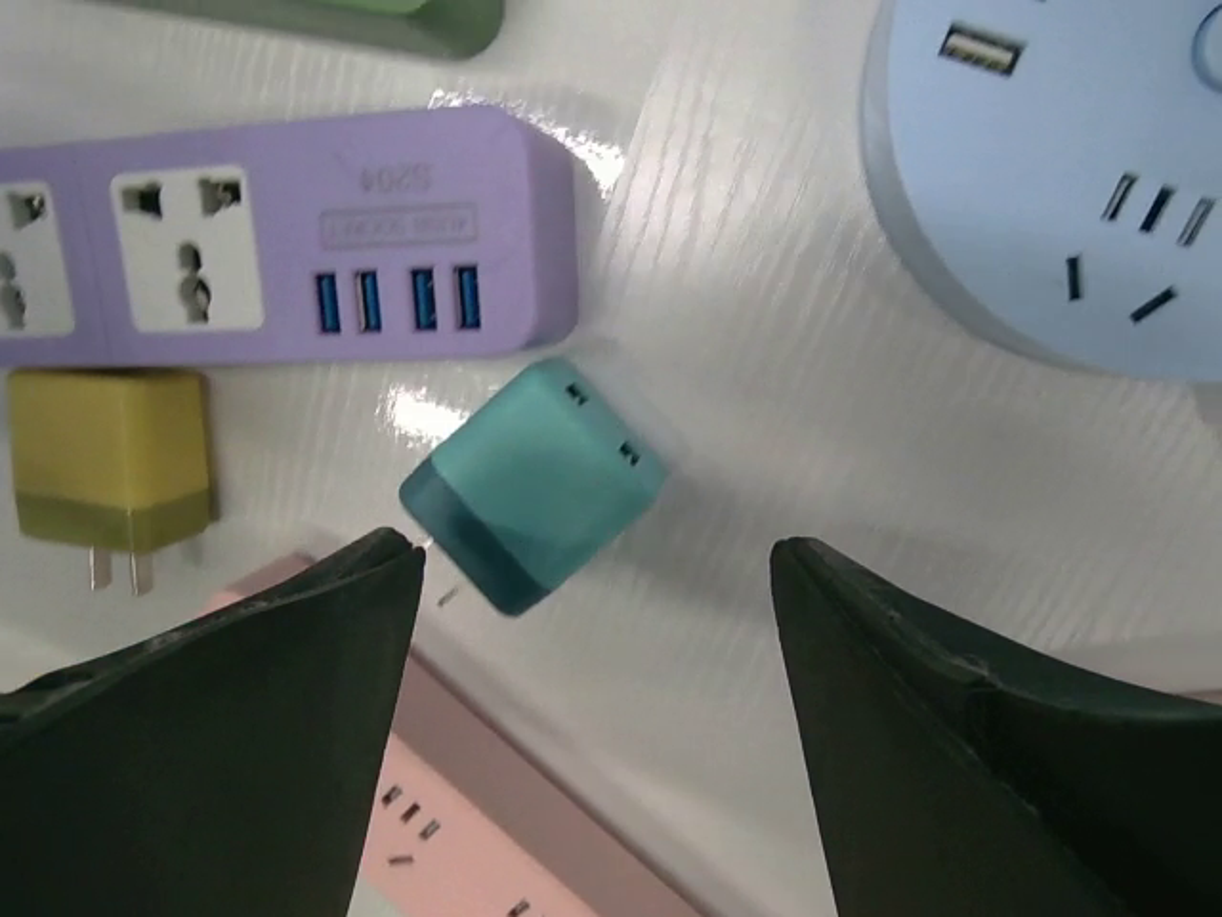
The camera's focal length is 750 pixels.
Moving the purple power strip toward the teal plug: up or down, as seen in the picture?

down

State whether the round blue socket hub lies to the right or left of the purple power strip as seen in the image.

right

Someone wants to drag the purple power strip to the teal plug. Do they drag it right or left in the picture?

right

In the image, should the teal plug move up or down to reach the round blue socket hub?

up

The gripper's maximum opening is 100 mm. Is the teal plug too wide to go between the fingers?

no

